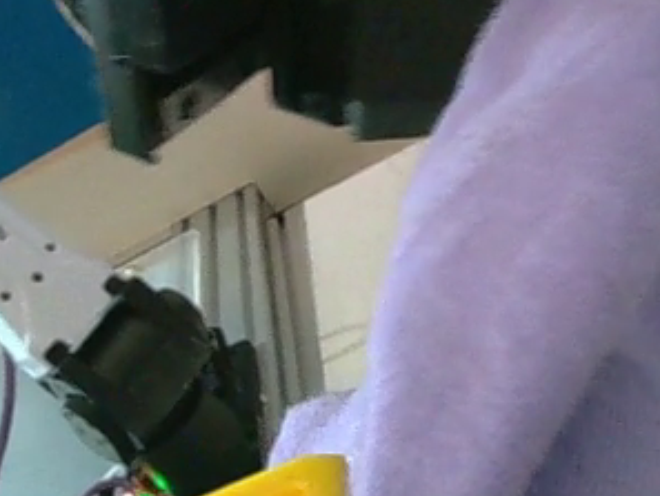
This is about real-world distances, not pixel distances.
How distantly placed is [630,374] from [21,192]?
2.540 feet

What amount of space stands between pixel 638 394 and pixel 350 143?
2.387 feet

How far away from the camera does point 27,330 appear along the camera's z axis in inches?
17.67

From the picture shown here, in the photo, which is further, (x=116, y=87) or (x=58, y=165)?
(x=58, y=165)

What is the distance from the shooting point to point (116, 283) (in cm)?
47.7

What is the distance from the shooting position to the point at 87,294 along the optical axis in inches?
18.42

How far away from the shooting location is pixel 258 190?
812 mm

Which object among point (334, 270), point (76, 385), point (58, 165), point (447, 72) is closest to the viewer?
point (447, 72)

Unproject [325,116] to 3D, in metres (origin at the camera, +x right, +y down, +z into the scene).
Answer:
(-0.001, -0.026, 0.170)

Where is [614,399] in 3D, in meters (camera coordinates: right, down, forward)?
(0.025, 0.013, 0.076)

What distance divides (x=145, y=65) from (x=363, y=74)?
0.125 feet

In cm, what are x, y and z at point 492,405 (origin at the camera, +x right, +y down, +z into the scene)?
(1.2, 1.2, 6.7)

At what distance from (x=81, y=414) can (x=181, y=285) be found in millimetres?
281

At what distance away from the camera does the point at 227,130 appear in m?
0.777

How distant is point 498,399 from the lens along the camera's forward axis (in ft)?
0.221

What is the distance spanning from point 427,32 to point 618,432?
0.086 metres

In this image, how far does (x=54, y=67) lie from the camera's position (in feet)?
2.346

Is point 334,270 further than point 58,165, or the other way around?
point 58,165

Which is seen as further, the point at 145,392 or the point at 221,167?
the point at 221,167

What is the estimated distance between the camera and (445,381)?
0.070 m

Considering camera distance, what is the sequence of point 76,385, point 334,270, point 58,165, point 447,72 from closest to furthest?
point 447,72, point 76,385, point 334,270, point 58,165

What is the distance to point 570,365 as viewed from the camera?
0.227ft
